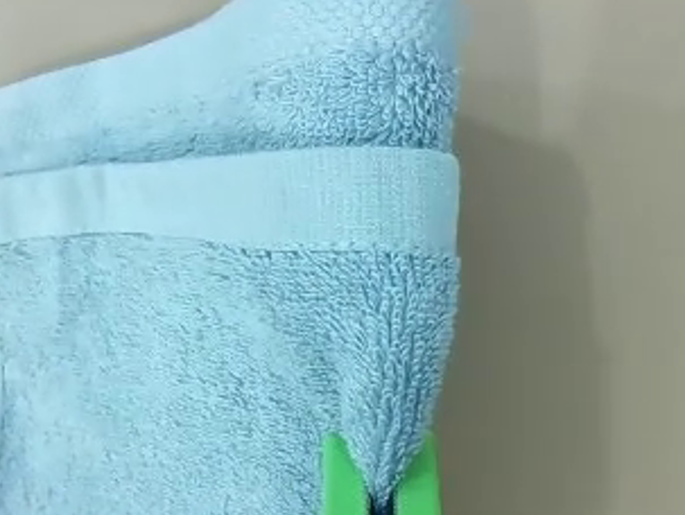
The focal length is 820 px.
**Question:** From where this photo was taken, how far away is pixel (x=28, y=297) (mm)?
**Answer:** 211

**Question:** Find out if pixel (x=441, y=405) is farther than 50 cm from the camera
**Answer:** no

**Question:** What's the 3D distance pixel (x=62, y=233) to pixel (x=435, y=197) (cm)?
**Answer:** 11.3

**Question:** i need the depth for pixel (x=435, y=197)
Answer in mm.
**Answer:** 136

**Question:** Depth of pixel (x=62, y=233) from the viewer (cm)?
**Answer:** 20.6

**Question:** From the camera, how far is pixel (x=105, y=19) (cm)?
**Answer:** 23.9

